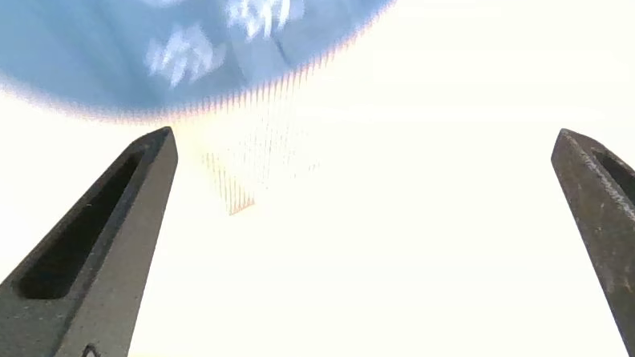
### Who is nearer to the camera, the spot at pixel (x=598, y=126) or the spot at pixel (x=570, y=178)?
spot at pixel (x=570, y=178)

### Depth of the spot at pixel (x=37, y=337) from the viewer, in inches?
2.8

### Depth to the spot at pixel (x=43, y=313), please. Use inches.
2.9

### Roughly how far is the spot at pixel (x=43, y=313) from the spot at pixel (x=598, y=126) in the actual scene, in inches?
8.1

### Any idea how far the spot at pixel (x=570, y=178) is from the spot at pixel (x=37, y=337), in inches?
4.3

